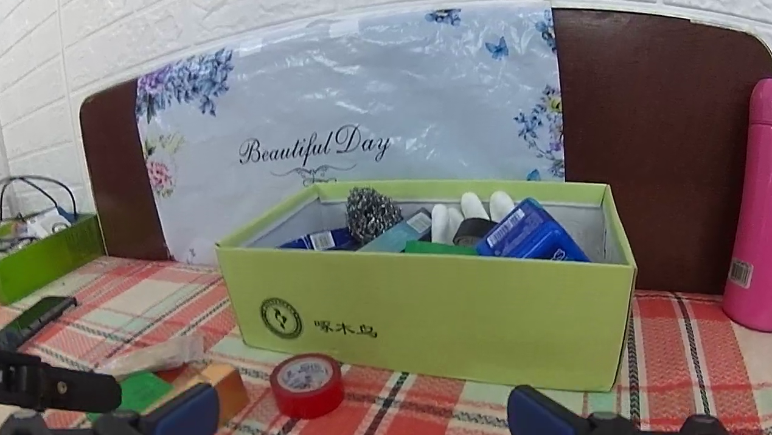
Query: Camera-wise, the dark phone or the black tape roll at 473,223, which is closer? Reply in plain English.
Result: The black tape roll, I think.
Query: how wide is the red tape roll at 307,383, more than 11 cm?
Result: No
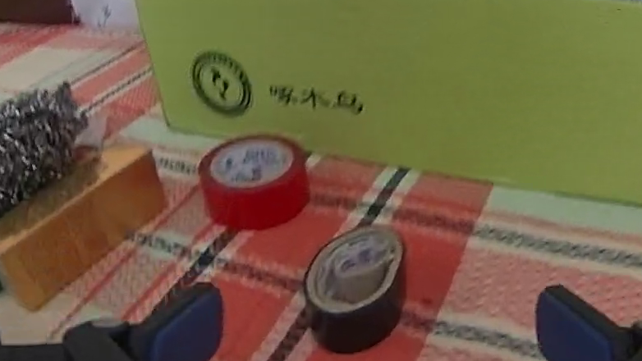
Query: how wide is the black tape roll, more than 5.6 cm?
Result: No
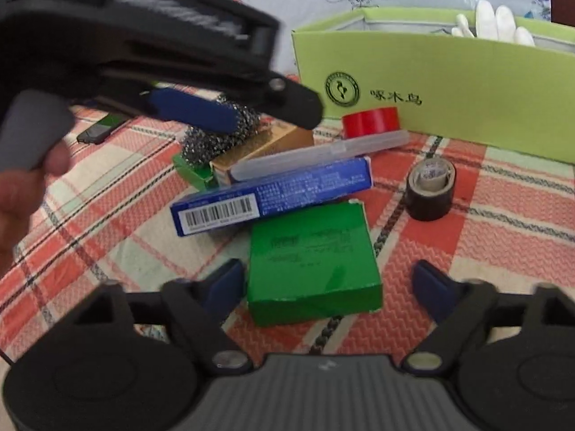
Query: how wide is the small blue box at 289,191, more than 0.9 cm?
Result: Yes
